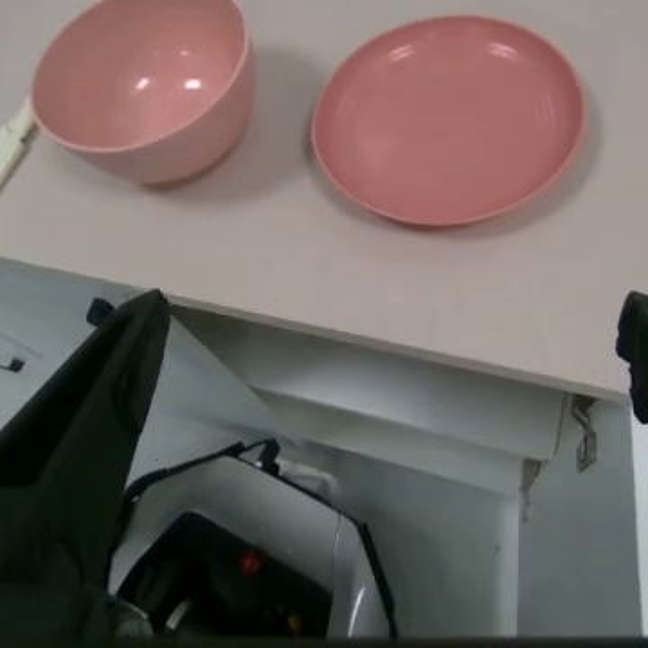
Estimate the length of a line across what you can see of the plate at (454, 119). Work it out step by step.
Real size ≈ 16.8 cm
Edges: (316, 154), (582, 88)
Size in pixels = √((582 − 316)² + (154 − 88)²) = 274 px
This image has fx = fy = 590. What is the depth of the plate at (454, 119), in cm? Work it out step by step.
Depth = focal length × real size / size in pixels = 590 × 16.8 / 274 = 36.2 cm
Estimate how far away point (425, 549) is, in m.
0.998
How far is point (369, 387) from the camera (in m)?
0.703
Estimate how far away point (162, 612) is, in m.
0.871
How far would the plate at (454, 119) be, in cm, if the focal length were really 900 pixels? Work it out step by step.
Depth = focal length × real size / size in pixels = 900 × 16.8 / 274 = 55.2 cm
